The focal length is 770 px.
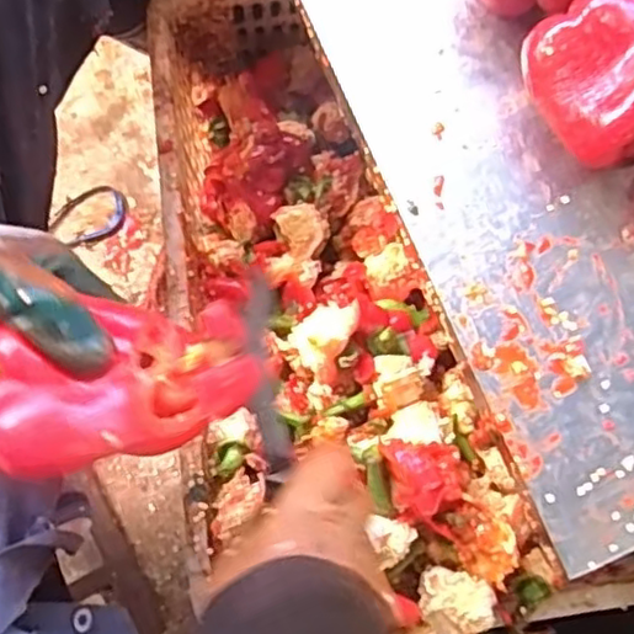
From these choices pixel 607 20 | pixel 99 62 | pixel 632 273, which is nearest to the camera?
pixel 607 20

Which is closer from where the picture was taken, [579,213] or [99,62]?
[579,213]

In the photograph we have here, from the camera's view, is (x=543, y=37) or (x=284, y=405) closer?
(x=543, y=37)

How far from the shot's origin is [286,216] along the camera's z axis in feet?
2.101

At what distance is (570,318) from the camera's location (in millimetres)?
463

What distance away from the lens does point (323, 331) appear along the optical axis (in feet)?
1.773

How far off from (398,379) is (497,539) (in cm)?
12.1

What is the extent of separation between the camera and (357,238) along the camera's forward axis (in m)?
0.619

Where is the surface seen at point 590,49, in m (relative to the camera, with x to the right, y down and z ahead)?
(0.154, -0.151, 0.426)

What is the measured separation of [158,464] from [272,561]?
18.04 inches

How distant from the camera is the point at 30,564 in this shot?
0.416m

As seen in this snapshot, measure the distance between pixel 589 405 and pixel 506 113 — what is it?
0.189 metres

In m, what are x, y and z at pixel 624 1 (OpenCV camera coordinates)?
(0.173, -0.177, 0.422)

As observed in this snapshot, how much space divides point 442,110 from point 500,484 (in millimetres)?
255

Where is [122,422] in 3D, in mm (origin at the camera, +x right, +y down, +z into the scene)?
(-90, 49, 360)

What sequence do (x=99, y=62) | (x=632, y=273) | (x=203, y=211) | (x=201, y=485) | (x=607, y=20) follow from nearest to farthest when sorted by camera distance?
1. (x=607, y=20)
2. (x=632, y=273)
3. (x=201, y=485)
4. (x=203, y=211)
5. (x=99, y=62)

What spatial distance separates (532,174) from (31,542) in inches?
14.19

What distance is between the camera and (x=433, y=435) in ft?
1.723

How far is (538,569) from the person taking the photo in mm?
525

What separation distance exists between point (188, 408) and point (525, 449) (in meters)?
0.201

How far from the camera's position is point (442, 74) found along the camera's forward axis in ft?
1.596

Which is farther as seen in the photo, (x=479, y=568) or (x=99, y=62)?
(x=99, y=62)

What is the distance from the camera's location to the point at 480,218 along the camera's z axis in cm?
47.2
